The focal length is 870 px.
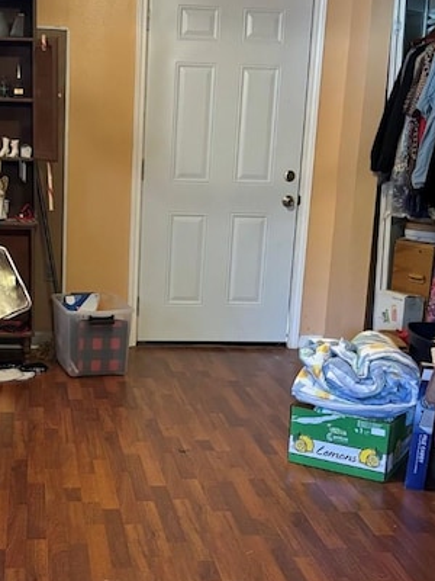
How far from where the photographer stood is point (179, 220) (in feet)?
17.4

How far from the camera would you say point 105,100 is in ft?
16.8

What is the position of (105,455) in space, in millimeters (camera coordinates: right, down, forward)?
(-471, 692, 3587)

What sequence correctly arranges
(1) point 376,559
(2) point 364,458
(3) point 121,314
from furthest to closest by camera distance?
1. (3) point 121,314
2. (2) point 364,458
3. (1) point 376,559

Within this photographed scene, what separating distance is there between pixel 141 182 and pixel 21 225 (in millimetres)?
870

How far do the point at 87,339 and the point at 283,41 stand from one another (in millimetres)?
2118

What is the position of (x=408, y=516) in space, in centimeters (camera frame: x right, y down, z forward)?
(69, 83, 321)

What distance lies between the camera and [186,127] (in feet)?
17.2

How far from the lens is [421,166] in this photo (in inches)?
176

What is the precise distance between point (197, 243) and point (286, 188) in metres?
0.63

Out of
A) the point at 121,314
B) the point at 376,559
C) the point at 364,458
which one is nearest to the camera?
the point at 376,559

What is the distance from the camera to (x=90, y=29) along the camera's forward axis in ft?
16.5

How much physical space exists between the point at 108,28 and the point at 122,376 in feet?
6.54

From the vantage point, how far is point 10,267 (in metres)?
4.84

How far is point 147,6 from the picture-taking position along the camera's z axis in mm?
5071

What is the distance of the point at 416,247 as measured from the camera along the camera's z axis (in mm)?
4924

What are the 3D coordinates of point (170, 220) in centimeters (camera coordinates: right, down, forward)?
(-29, -42, 530)

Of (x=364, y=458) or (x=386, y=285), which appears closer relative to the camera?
(x=364, y=458)

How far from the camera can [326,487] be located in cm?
342

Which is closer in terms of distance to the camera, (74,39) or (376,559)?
(376,559)

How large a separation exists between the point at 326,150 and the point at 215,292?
1.08 meters

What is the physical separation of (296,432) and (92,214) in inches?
85.3

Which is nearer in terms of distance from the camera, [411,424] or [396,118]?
[411,424]
